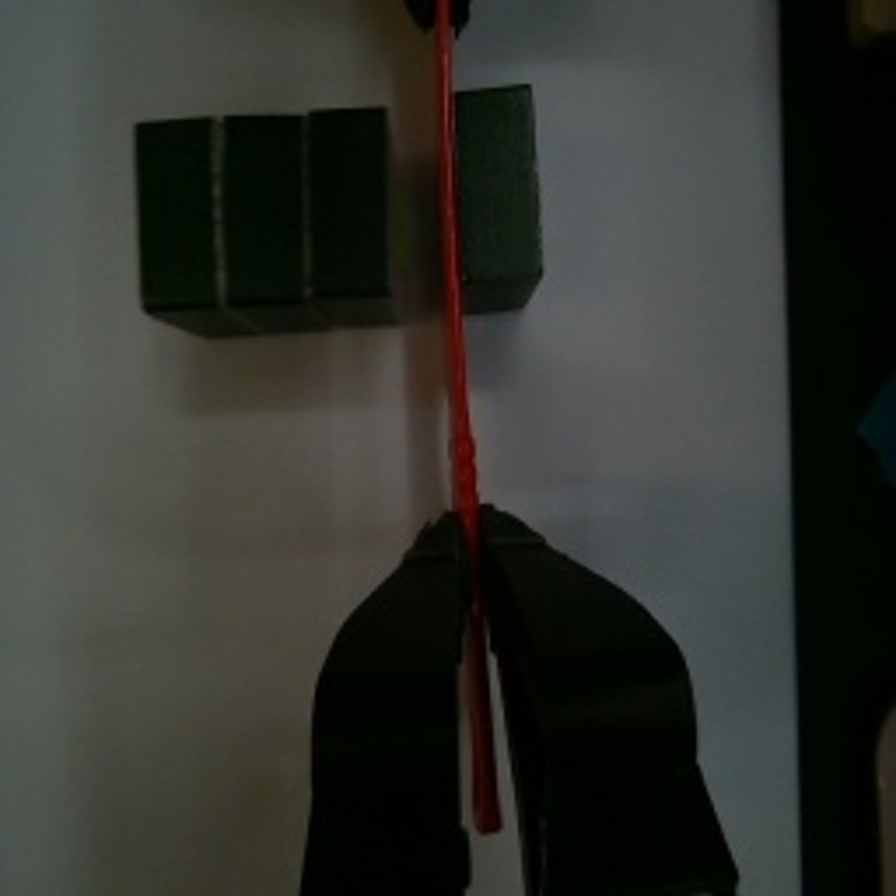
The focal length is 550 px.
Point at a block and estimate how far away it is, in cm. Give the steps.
Pixel: (260, 218)
Edges: (225, 211), (299, 211)
Apparent span = 299 - 225 = 74 px
Actual span ≈ 1.5 cm
Distance = focal length × actual span / apparent span = 550 × 1.5 / 74 = 11.1 cm
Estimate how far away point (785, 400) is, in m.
0.146
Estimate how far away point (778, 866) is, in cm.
14.8
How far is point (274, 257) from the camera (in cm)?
10.8
